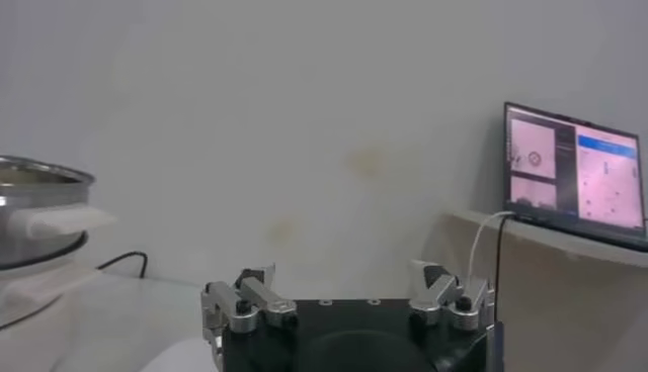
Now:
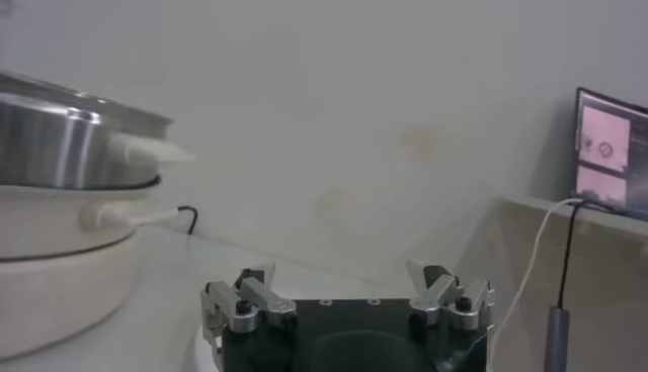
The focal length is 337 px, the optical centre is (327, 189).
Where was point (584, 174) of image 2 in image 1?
[517, 183]
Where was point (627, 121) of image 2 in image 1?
[551, 130]
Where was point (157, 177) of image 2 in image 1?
[82, 236]
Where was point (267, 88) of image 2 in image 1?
[208, 126]
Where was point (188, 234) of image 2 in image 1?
[140, 277]
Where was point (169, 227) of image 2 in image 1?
[118, 273]
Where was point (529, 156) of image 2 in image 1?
[468, 168]
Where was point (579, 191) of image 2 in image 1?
[514, 200]
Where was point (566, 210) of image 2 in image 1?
[496, 223]
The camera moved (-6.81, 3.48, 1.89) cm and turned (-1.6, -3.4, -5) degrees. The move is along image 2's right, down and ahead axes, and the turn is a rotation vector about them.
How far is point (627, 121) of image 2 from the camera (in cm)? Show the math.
Same point in image 1: (551, 130)
Lens distortion: small
With the camera's turn undone = (551, 130) rotated by (1.6, 3.4, 5) degrees = (587, 139)
Parallax in x = 587 - 627 = -40 px
Pixels from centre = 587 - 327 = 260 px
Depth = (focal length * move right - pixels from centre * move ahead) / parallax = (337 * (-6.81) - 260 * 1.89) / (-40) = (-2294.97 - 491.4) / (-40) = -2786.37 / (-40) = 69.7 cm
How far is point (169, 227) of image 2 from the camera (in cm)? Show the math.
Same point in image 1: (118, 273)
Lens distortion: small
With the camera's turn undone = (118, 273) rotated by (1.6, 3.4, 5) degrees = (140, 243)
Parallax in x = 140 - 169 = -29 px
Pixels from centre = 140 - 327 = -187 px
Depth = (focal length * move right - pixels from centre * move ahead) / parallax = (337 * (-6.81) - (-187) * 1.89) / (-29) = (-2294.97 - (-353.43)) / (-29) = -1941.54 / (-29) = 66.9 cm
